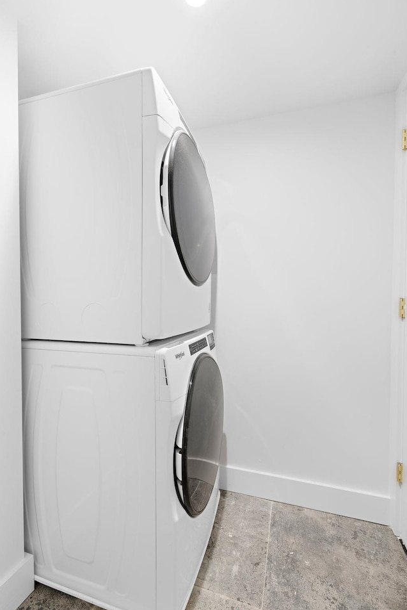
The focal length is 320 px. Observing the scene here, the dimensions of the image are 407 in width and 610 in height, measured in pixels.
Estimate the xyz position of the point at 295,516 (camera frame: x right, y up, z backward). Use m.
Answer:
(0.53, -1.20, -1.82)

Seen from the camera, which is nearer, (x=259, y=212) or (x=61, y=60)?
(x=61, y=60)

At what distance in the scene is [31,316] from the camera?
4.32ft

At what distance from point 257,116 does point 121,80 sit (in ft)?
3.71

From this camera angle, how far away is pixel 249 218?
6.67 ft

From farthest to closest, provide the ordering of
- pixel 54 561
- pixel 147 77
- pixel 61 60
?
pixel 61 60, pixel 54 561, pixel 147 77

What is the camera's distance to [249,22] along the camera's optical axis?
4.35 ft

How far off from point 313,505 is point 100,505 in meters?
1.32

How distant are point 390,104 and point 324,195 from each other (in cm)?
57

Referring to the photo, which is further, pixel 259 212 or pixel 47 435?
pixel 259 212

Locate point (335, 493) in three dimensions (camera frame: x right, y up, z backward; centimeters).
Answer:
(76, -108, -184)

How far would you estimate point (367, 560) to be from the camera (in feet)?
4.92

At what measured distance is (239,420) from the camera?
81.5 inches

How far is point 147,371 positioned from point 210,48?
58.1 inches

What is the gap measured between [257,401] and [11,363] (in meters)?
1.39

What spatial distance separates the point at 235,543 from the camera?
62.9 inches

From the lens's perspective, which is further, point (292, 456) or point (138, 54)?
point (292, 456)

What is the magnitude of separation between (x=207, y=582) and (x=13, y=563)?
0.79 m

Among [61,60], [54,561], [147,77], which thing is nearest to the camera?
[147,77]

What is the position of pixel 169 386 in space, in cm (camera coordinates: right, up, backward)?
(-12, -27, -108)

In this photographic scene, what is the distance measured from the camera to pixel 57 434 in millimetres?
1255

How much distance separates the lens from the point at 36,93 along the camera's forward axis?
177 cm

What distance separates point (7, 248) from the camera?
4.02 ft
